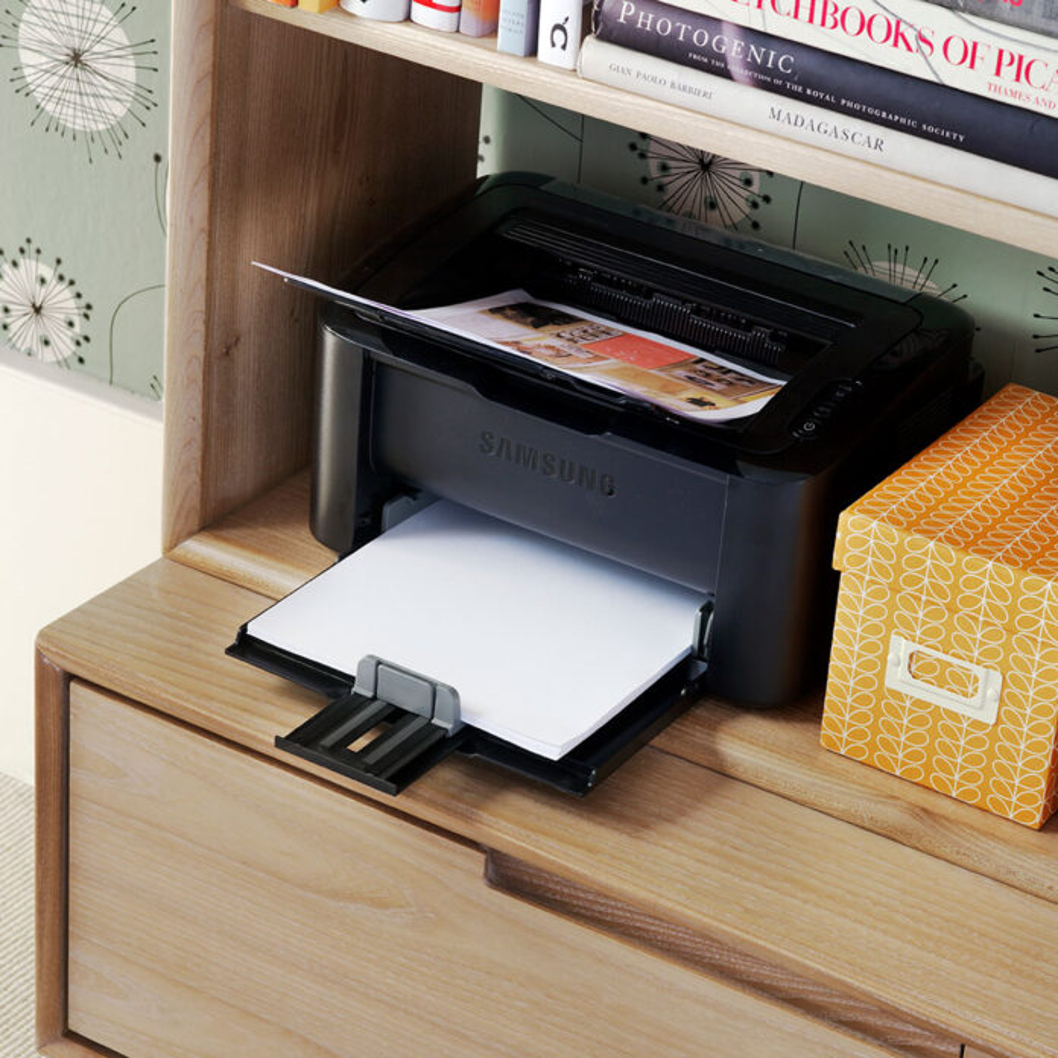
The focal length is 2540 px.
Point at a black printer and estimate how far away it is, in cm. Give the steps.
Location: (620, 441)
Edge pixels: (316, 508), (973, 368)
Size in the image = √((973 − 316)² + (508 − 368)²) = 672 px
Physical size ≈ 35.1 cm
Distance from the camera = focal length × physical size / size in the image = 2540 × 35.1 / 672 = 132.7 cm
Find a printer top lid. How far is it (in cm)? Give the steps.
Location: (666, 301)
Edge pixels: (374, 256), (921, 365)
Size in the image = √((921 − 374)² + (365 − 256)²) = 558 px
Physical size ≈ 30.3 cm
Distance from the camera = focal length × physical size / size in the image = 2540 × 30.3 / 558 = 137.9 cm
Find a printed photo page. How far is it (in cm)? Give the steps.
Location: (587, 348)
Edge pixels: (254, 262), (769, 399)
Size in the image = √((769 − 254)² + (399 − 262)²) = 533 px
Physical size ≈ 28.1 cm
Distance from the camera = focal length × physical size / size in the image = 2540 × 28.1 / 533 = 133.9 cm
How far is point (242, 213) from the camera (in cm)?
135.2
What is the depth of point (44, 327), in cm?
178.1
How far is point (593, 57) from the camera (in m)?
1.215
